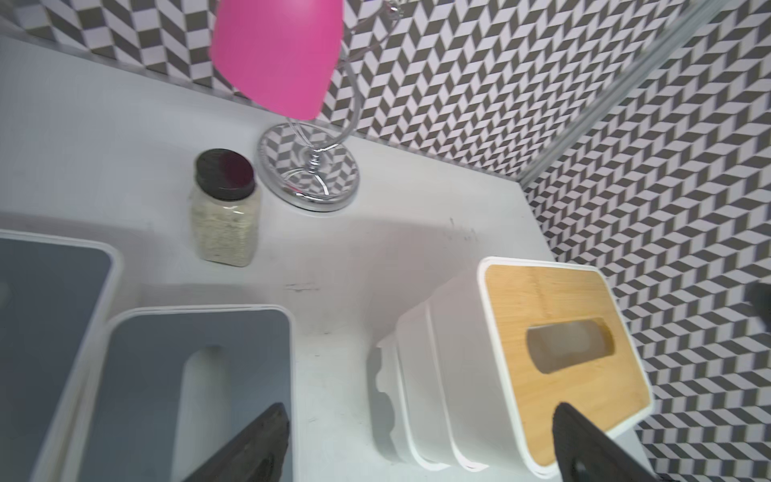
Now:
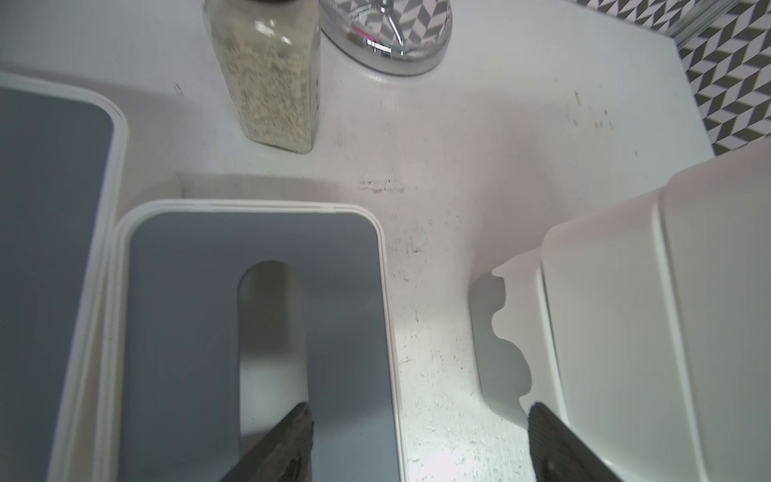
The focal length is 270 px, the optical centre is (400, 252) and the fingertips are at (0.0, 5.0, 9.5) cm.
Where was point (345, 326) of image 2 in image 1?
[260, 387]
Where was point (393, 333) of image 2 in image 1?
[297, 396]
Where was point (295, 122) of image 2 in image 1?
[238, 250]
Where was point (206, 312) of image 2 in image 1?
[158, 382]
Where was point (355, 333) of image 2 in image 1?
[267, 392]
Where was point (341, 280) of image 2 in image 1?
[260, 355]
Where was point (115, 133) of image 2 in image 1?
[113, 267]
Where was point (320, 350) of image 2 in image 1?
[239, 406]
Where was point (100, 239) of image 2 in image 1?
[91, 335]
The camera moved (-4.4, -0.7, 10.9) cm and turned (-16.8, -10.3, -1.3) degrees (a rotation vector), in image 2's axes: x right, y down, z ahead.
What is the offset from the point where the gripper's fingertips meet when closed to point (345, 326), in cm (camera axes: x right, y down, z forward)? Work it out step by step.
In image 1: (260, 387)
Lens distortion: small, but non-square pixels can throw off triangulation
Depth by eye ≈ 14.8 cm
Right of the camera ≈ -3.0 cm
Down from the camera ≈ 3.8 cm
Offset = (right, down, depth) - fingertips = (-3.0, 3.8, 14.8) - (0.0, 5.0, 9.5) = (-3.0, -1.2, 5.3) cm
Between the fingers? no
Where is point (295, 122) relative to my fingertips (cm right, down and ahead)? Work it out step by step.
In image 1: (238, 250)
Lens distortion: small, but non-square pixels can throw off triangulation
Depth by eye ≈ 18.6 cm
Right of the camera ≈ -7.3 cm
Down from the camera ≈ -8.4 cm
Offset = (right, down, depth) - fingertips = (-7.3, -8.4, 18.6) - (0.0, 5.0, 9.5) = (-7.3, -13.4, 9.1) cm
Between the fingers? no
